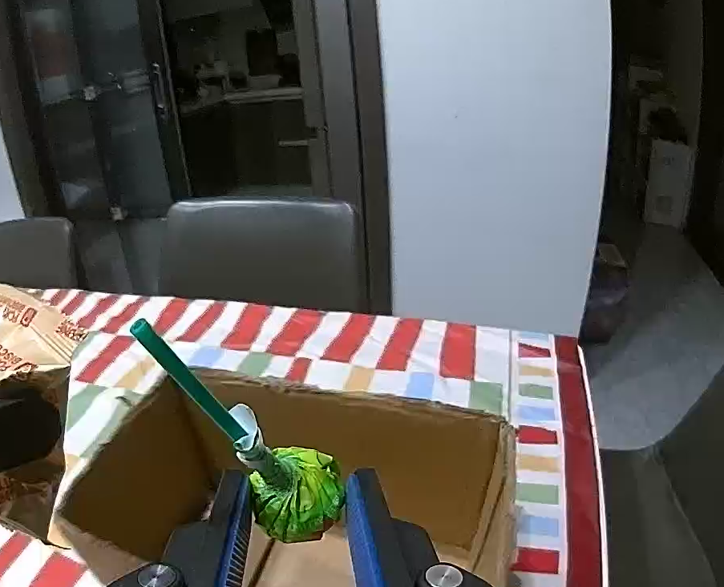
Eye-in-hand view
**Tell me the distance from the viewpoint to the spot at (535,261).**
4.5 feet

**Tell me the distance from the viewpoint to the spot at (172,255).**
2.7 feet

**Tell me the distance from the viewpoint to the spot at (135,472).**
0.9 feet

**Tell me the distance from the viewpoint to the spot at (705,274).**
7.9 feet

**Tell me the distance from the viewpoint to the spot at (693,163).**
9.0 feet

